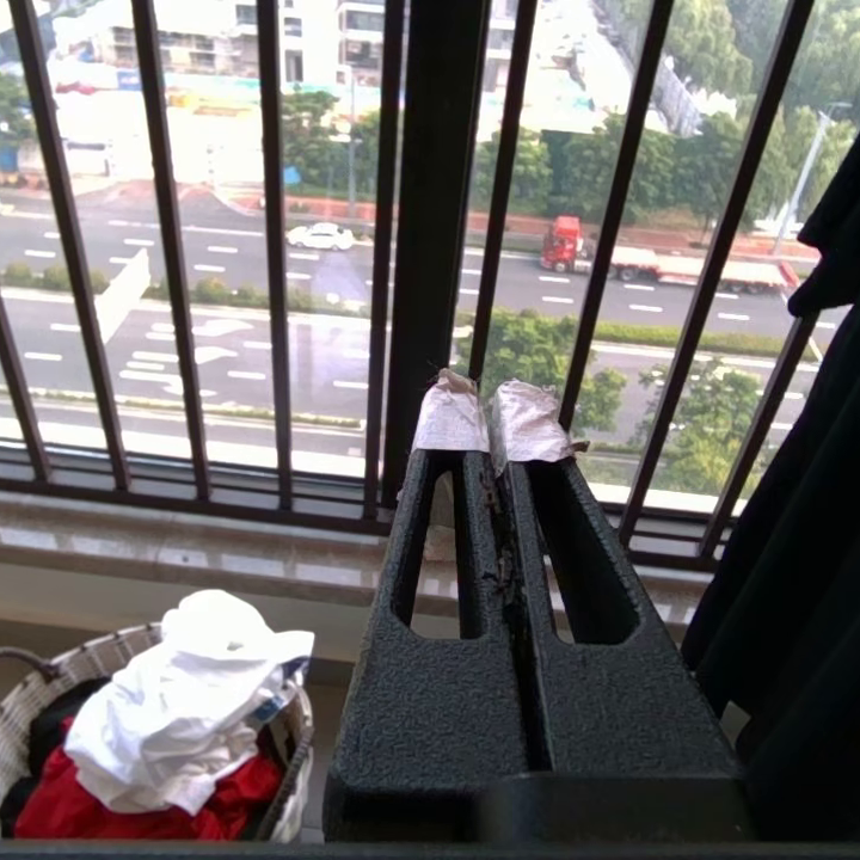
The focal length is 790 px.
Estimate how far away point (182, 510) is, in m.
1.224
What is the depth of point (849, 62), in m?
0.722
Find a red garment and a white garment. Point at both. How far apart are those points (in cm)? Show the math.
Red garment: pixel (63, 814), depth ≈ 82.8 cm
White garment: pixel (164, 726), depth ≈ 78.4 cm
Gap across the image ≈ 16.4 cm
Depth gap = 82.8 − 78.4 = 4.4 cm
Total distance = √(gap across the image² + depth gap²) = √(16.4² + 4.4²) = 17.0 cm
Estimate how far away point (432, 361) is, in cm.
104.1
